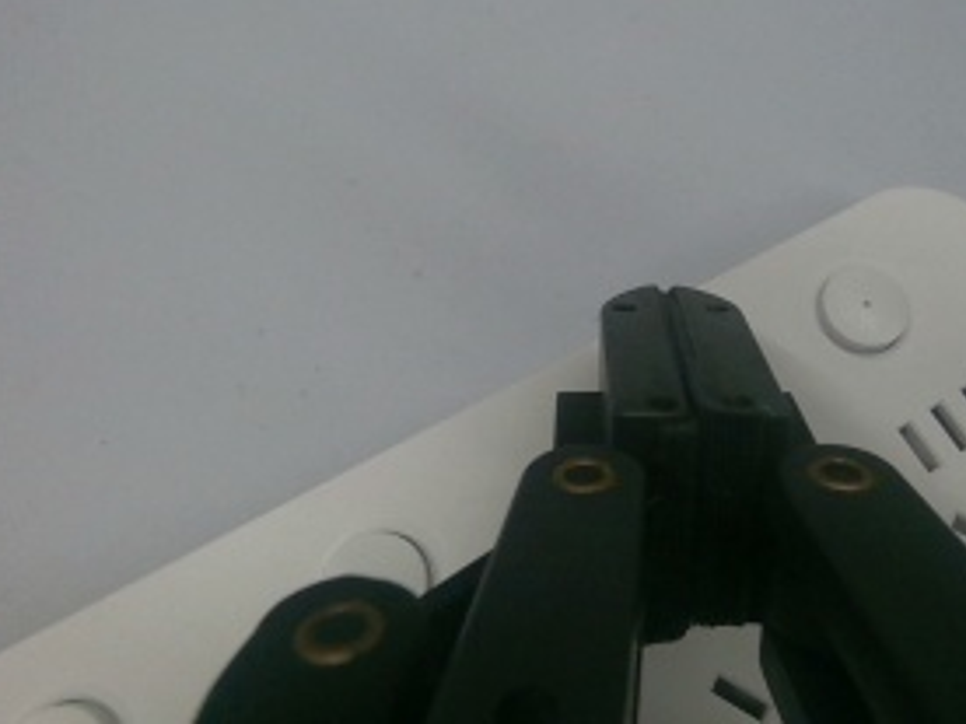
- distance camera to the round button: 0.123 m
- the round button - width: 0.015 m
